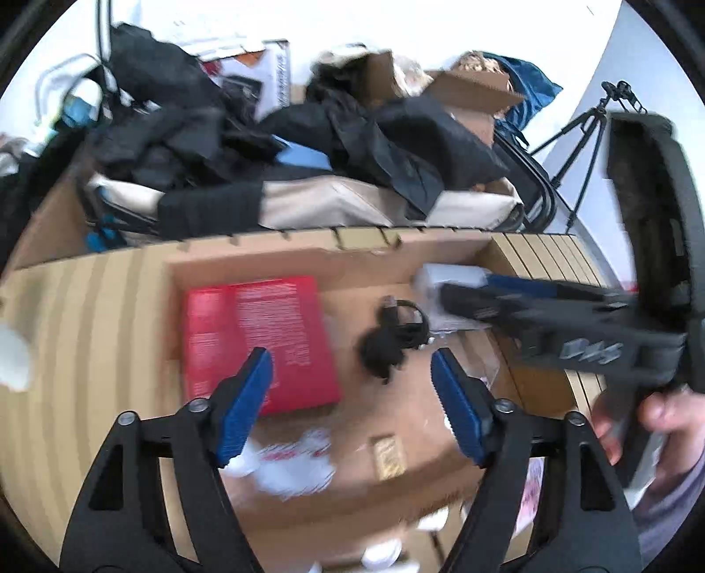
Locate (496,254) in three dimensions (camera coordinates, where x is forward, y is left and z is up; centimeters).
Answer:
(26.2, -15.8, 2.8)

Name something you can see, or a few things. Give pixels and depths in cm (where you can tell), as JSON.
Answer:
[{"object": "tripod", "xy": [586, 137]}, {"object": "coiled black cable", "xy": [406, 320]}, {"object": "open cardboard box", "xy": [309, 258], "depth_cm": 21.0}, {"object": "red carton", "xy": [261, 340]}, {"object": "beige bag", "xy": [353, 203], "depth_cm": 34.2}]

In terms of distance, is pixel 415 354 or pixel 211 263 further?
pixel 415 354

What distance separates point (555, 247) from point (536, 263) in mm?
124

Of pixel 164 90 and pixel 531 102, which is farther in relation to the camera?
pixel 531 102

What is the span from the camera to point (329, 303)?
0.828 feet

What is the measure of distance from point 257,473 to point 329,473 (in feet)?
0.180

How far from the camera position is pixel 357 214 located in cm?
35.2

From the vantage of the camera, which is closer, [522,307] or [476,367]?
[522,307]

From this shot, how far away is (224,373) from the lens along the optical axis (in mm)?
162

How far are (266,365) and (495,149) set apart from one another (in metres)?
0.654

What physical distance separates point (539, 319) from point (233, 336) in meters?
0.182

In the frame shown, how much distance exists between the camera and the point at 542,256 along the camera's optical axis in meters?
0.402

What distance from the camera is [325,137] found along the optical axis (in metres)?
0.473

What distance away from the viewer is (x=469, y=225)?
1.407 ft

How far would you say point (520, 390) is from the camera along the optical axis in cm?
23.5

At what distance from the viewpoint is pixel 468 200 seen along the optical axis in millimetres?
398

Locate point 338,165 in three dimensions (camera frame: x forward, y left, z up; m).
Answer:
(0.498, 0.024, 0.225)
